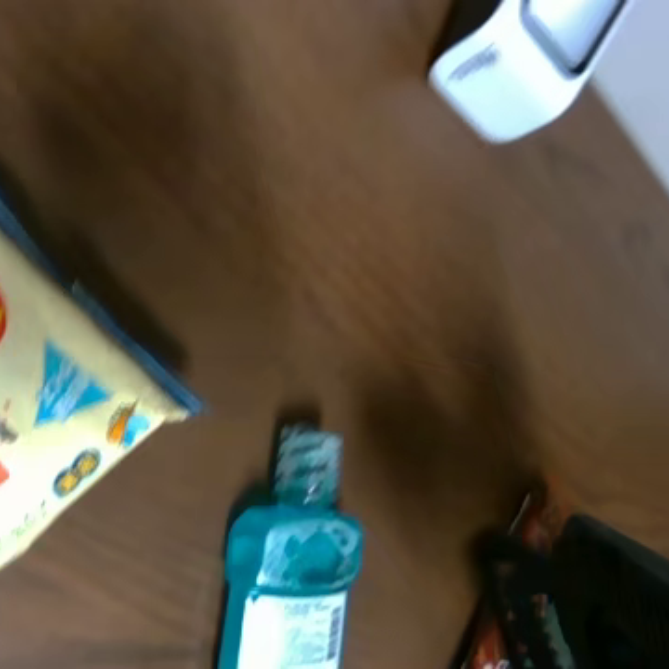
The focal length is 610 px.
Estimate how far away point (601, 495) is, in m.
0.509
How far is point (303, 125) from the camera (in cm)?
35.0
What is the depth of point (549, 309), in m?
0.479
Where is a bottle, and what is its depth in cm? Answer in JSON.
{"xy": [294, 547], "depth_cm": 29.4}
